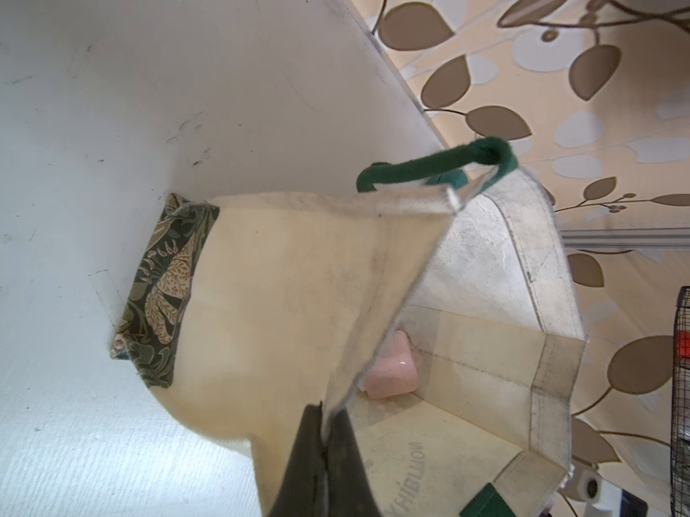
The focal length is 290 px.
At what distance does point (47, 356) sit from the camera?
0.183m

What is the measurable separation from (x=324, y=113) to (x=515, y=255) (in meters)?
0.254

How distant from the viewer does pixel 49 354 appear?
18.3cm

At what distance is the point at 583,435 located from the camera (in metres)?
0.652

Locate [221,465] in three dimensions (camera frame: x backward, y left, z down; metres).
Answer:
(-0.271, 0.120, 0.187)

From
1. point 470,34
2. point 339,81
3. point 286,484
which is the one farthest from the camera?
point 470,34

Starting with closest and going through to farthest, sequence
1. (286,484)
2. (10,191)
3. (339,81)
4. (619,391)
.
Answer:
(286,484), (10,191), (339,81), (619,391)

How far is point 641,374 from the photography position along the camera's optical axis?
62.9cm

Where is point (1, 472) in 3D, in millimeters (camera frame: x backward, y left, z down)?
(-170, 220, 128)

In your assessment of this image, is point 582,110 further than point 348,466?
Yes

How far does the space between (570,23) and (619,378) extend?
650mm

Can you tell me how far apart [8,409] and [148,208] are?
15.0 cm

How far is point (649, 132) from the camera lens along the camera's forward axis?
459mm

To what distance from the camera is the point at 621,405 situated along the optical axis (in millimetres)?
631

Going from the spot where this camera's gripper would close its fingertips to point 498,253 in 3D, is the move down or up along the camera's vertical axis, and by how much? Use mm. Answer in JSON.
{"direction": "up", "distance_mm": 53}

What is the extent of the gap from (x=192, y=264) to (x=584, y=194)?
0.742 metres

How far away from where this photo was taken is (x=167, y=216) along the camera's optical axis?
0.753 feet

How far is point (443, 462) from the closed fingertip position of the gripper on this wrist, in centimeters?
18.3

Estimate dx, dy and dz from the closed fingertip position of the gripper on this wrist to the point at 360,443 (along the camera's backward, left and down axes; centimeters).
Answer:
(-13.1, -1.8, 8.4)

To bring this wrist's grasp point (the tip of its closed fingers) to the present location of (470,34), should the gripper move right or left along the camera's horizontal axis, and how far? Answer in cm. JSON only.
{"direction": "right", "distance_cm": 17.1}

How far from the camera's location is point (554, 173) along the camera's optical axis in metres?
0.589

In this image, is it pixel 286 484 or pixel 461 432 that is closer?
pixel 286 484

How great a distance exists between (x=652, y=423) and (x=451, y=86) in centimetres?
70.6

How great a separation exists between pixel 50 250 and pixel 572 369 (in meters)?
0.398

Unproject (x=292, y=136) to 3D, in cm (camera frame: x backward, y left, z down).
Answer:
(-31.6, 6.0, -12.6)

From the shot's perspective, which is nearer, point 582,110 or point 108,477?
point 108,477

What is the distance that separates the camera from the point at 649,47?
0.360 metres
